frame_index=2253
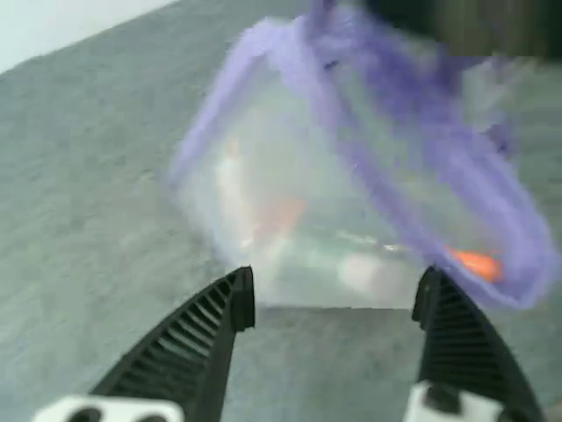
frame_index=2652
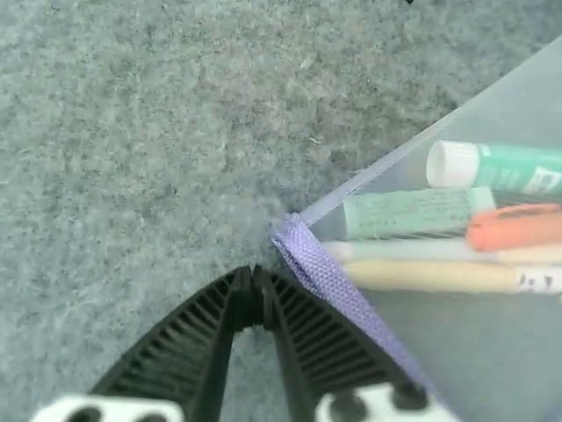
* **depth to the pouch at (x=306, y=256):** 14 centimetres.
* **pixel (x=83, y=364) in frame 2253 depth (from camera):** 28 centimetres.
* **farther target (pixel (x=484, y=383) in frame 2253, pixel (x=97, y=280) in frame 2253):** Pixel (x=97, y=280) in frame 2253.
